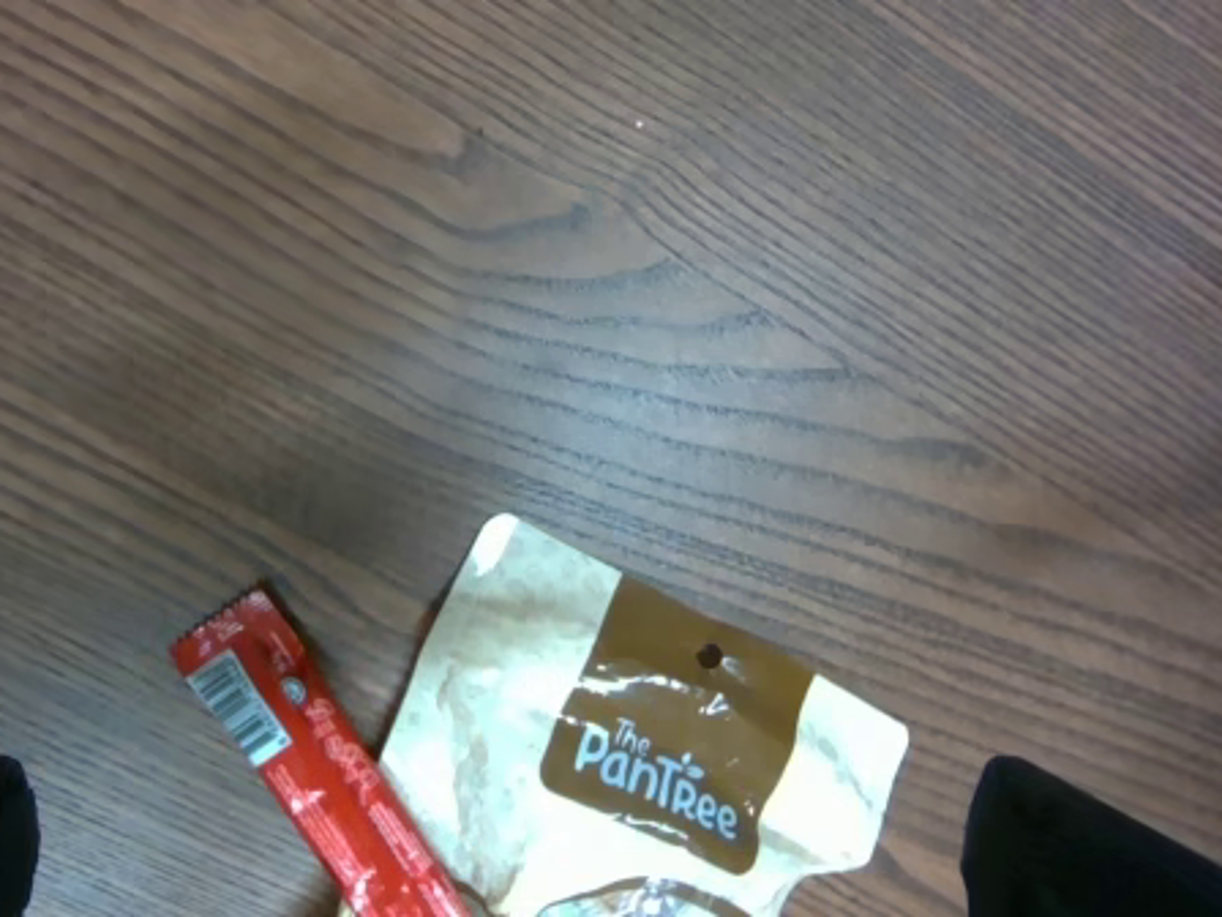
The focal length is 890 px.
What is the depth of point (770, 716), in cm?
26.5
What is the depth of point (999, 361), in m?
0.273
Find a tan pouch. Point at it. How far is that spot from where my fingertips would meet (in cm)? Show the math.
Where the fingertips would meet: pixel (476, 807), depth ≈ 9.5 cm
Tan pouch: pixel (636, 773), depth ≈ 25.2 cm
Forward = object depth - fingertip depth = 25.2 - 9.5 = 15.7 cm
Right of the fingertips ≈ 4.4 cm
Down from the fingertips ≈ 4.6 cm
Straight-line distance = sqrt(forward^2 + right^2 + down^2) = sqrt(15.7^2 + 4.4^2 + 4.6^2) = 16.9 cm
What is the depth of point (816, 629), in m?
0.278
